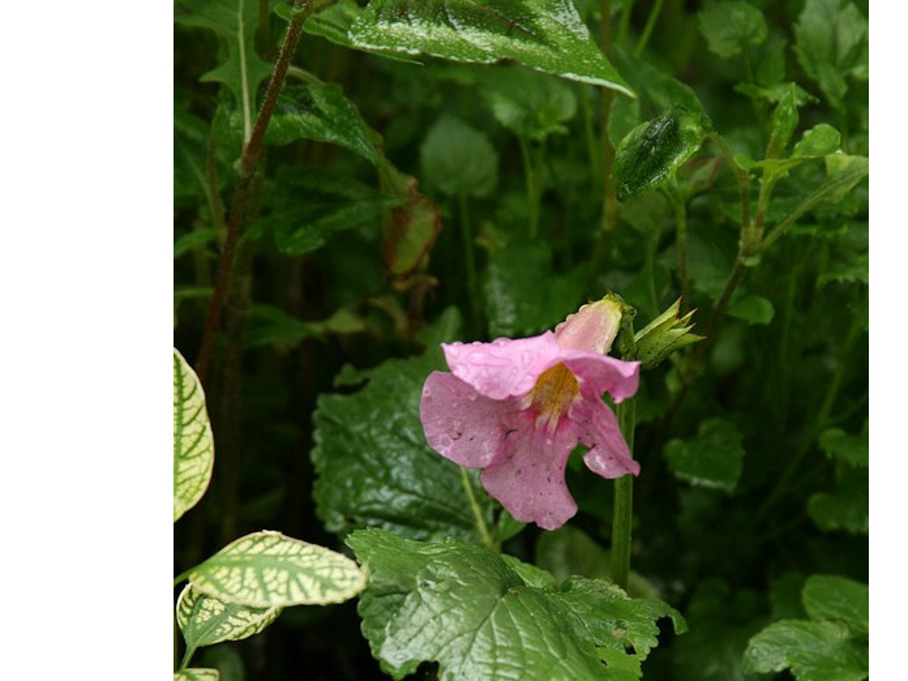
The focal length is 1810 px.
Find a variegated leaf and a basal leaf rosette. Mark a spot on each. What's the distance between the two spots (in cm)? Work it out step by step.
Variegated leaf: pixel (277, 573), depth: about 51.3 cm
Basal leaf rosette: pixel (497, 624), depth: about 53.5 cm
Difference across the image: about 6.4 cm
Depth difference = 53.5 - 51.3 = 2.2 cm
Total distance = sqrt(difference across the image^2 + depth difference^2) = sqrt(6.4^2 + 2.2^2) = 6.8 cm
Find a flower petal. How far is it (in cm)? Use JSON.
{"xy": [504, 363], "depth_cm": 55.8}
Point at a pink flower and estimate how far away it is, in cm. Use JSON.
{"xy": [532, 412], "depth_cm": 58.6}
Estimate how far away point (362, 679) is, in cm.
94.6
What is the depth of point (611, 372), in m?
0.549
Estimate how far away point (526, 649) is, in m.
0.525
